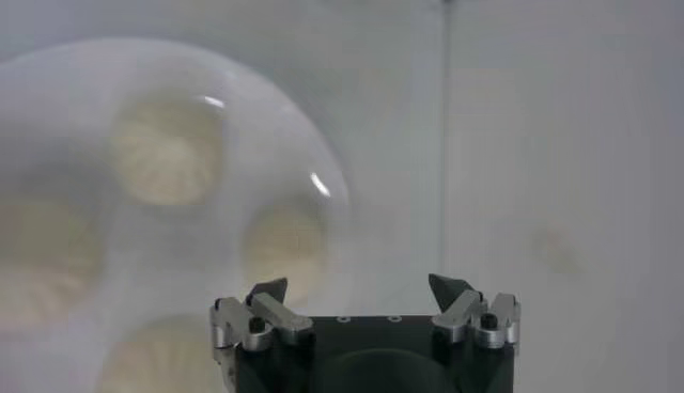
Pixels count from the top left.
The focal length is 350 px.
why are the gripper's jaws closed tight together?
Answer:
They're not, the jaws are open.
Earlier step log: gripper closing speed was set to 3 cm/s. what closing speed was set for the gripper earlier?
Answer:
The gripper closing speed was set to 3 cm/s.
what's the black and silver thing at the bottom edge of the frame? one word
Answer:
Gripper
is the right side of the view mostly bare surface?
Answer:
Yes, mostly bare.
whether the plate near (321, 182) is farther from the viewer than the spot at pixel (390, 134)
Answer:
no
